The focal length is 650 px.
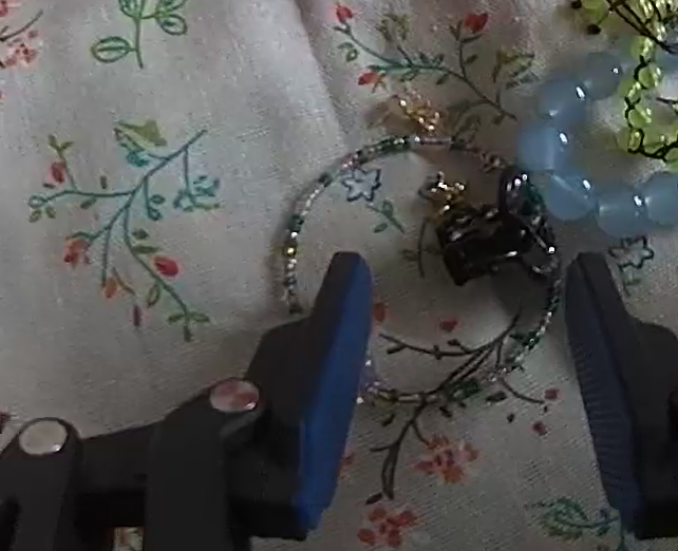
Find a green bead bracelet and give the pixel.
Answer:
(652, 36)

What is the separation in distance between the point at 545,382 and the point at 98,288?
0.097 m

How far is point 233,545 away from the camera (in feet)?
0.222

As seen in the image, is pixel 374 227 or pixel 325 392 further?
pixel 374 227

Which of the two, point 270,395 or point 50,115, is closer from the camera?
point 270,395

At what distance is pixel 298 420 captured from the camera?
0.082 m

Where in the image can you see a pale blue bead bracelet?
(669, 201)

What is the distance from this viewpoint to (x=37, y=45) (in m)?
0.145

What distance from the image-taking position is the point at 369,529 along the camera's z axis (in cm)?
12.3

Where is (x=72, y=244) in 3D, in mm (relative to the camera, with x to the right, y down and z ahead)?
(-60, -4, 138)

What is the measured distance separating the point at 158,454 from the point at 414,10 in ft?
0.399

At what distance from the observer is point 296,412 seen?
0.275 ft

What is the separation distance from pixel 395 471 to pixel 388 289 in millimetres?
38

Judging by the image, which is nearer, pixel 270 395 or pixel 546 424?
pixel 270 395

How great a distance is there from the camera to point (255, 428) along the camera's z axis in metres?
0.082

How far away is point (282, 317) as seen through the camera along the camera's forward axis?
135 millimetres

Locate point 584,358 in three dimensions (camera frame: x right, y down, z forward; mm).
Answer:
(39, 15, 101)

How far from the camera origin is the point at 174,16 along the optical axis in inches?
5.87

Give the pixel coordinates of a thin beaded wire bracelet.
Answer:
(323, 207)

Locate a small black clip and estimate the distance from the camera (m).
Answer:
[486, 239], 0.126 m

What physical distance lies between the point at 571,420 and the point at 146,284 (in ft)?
0.306
